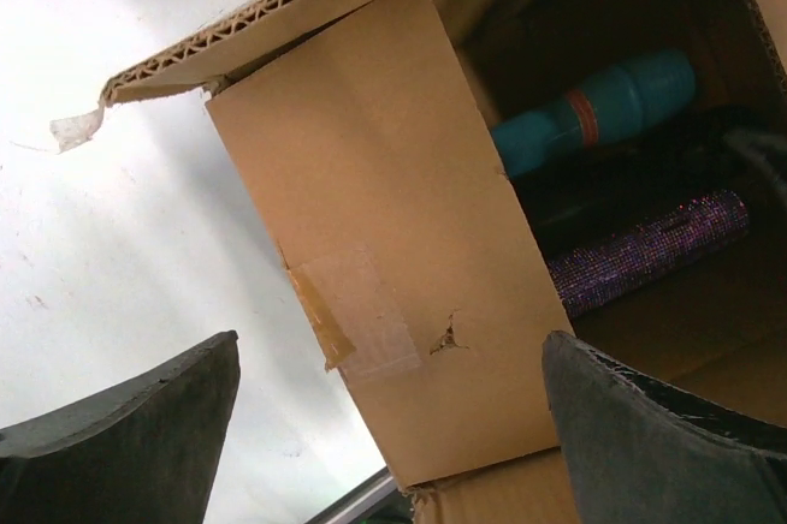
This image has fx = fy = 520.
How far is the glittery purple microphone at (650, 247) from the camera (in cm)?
30.6
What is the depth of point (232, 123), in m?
0.208
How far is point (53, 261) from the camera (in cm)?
34.7
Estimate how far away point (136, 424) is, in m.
0.090
